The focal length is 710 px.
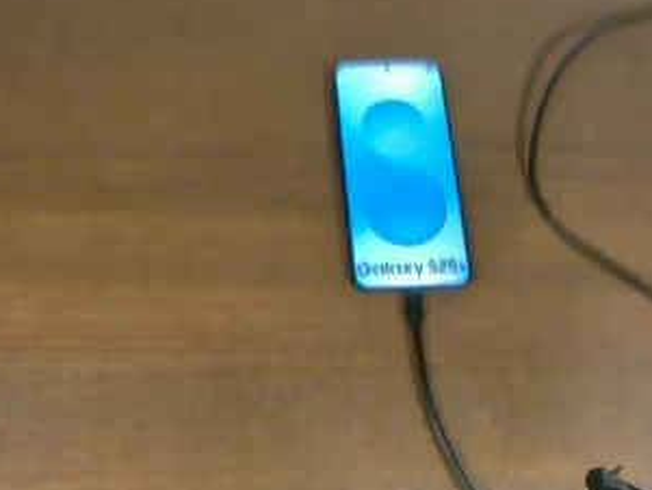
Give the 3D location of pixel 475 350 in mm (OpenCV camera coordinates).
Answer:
(91, 65, 441)

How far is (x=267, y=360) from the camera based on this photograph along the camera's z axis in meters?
0.416

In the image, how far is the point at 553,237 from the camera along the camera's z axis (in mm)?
477

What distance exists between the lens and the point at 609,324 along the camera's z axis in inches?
18.26

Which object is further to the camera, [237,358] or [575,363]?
[575,363]

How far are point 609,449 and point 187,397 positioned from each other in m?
0.255

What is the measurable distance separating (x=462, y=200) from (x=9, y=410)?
0.306m

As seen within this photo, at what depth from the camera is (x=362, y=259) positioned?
0.440 m

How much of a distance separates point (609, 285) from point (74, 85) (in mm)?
372

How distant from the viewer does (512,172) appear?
19.21 inches

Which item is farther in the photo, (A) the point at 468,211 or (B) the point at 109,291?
(A) the point at 468,211

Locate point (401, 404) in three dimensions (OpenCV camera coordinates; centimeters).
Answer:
(4.4, 9.5, 42.2)

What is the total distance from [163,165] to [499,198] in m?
0.221

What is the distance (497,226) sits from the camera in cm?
47.3

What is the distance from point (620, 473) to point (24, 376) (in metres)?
0.356

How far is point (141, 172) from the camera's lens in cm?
44.0

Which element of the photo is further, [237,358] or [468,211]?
[468,211]

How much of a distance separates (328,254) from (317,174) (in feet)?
0.180

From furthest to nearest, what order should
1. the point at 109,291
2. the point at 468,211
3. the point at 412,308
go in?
the point at 468,211, the point at 412,308, the point at 109,291

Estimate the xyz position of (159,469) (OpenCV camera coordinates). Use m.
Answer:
(-0.094, 0.126, 0.384)

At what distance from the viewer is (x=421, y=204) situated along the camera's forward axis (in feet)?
1.501

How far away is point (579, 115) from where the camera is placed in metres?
0.513

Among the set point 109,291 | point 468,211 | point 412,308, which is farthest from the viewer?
point 468,211
